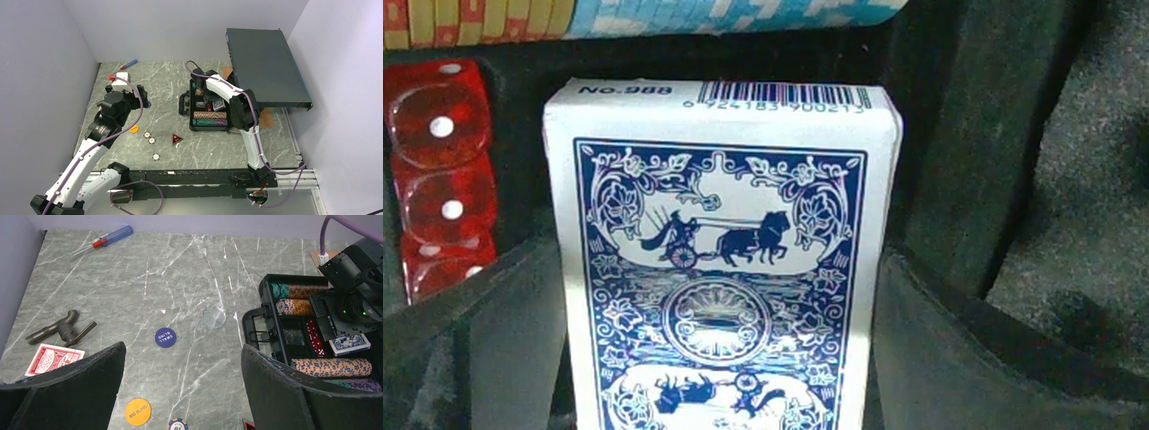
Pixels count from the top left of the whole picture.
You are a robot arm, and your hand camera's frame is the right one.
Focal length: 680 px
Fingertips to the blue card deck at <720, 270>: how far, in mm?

16 millimeters

